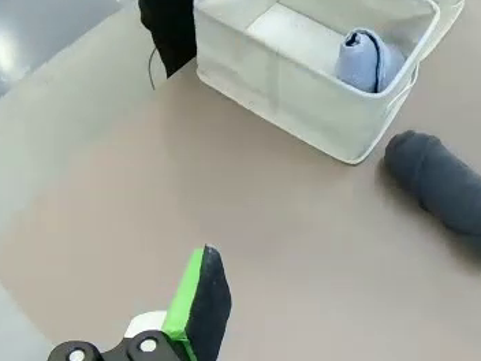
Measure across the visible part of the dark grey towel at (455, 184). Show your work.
True size ≈ 7.3 cm
Edges: (431, 213), (469, 168)
Size in pixels = sqrt((469 - 431)^2 + (213 - 168)^2) = 59 px
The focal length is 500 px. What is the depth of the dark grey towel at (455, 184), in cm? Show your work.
Distance = focal length * true size / size in pixels = 500 * 7.3 / 59 = 61.9 cm
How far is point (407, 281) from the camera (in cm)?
56.7
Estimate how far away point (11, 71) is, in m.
1.759
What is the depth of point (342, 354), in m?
0.507
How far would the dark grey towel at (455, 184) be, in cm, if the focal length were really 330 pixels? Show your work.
Distance = focal length * true size / size in pixels = 330 * 7.3 / 59 = 40.8 cm
